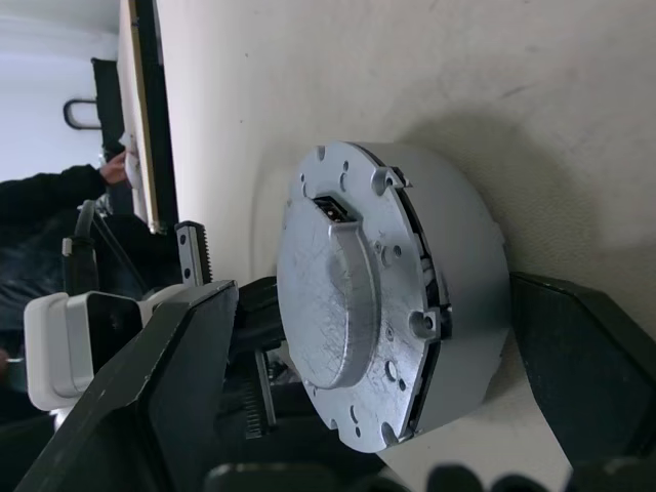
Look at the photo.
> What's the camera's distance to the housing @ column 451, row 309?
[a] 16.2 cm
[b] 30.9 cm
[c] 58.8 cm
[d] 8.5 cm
[d]
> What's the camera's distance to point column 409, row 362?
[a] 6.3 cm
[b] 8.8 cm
[b]
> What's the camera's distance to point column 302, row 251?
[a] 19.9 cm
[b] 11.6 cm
[b]
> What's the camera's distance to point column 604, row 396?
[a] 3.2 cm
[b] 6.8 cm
[b]
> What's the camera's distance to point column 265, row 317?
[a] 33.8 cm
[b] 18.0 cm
[b]
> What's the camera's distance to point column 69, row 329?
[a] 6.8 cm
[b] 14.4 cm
[b]
